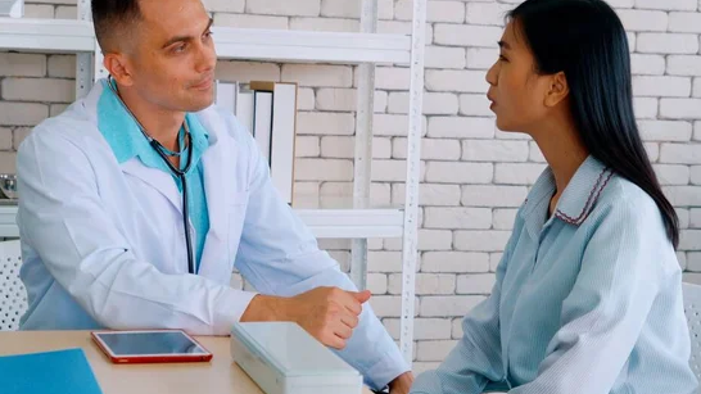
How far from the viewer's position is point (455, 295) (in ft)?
11.3

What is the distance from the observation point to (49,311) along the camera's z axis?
1972 mm

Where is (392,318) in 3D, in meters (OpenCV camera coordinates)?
(0.13, 0.39, 3.37)

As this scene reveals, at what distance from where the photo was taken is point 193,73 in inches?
87.1

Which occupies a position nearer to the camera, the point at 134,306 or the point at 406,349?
the point at 134,306

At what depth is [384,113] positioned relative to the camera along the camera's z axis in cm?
328

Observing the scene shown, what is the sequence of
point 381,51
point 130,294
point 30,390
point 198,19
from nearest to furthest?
point 30,390 < point 130,294 < point 198,19 < point 381,51

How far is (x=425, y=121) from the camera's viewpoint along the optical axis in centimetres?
334

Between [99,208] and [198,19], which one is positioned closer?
[99,208]

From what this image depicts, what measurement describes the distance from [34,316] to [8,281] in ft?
1.17

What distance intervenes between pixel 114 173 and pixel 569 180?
828 mm

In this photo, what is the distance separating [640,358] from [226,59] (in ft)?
6.09

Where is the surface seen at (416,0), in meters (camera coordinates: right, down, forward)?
(0.18, -0.53, 2.84)

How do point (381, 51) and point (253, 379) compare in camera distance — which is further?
point (381, 51)

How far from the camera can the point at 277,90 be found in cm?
291

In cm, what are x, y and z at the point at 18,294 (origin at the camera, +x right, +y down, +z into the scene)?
(-73, 22, 233)

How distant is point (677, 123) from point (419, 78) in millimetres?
1119

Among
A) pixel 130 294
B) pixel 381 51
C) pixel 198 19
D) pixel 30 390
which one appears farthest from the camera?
pixel 381 51

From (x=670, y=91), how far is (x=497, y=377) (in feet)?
6.28

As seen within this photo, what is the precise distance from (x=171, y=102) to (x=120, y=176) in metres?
0.26

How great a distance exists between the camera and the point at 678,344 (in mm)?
1632

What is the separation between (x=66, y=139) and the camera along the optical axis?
195cm

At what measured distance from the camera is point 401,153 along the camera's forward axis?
331 centimetres
